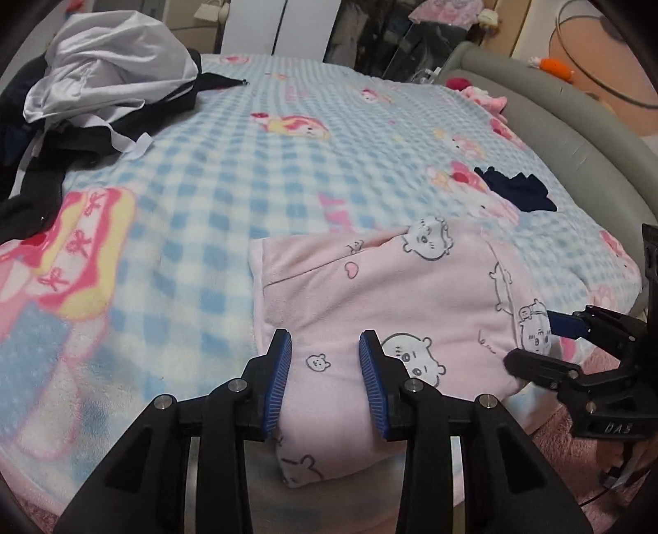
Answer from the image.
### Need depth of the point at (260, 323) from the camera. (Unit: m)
0.117 m

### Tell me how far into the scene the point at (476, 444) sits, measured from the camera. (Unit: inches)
2.0 in

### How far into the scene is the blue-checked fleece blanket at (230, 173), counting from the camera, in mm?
196 mm

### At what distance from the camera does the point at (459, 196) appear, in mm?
314 mm

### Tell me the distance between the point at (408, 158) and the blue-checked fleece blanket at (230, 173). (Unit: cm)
27.9 cm

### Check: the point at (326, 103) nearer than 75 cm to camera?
Yes

